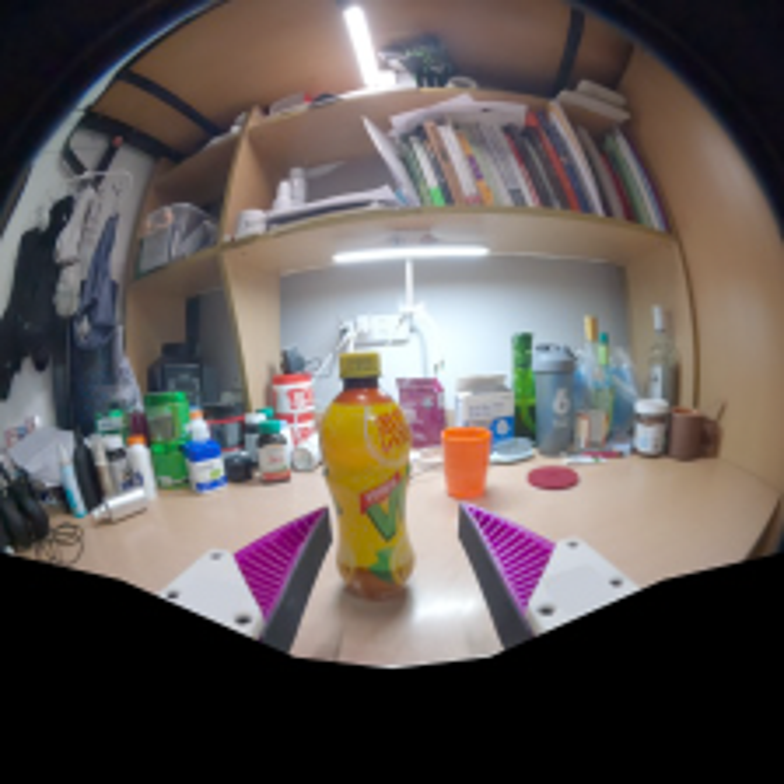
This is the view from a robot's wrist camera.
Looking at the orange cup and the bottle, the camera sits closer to the bottle.
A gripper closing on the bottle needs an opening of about 6 cm.
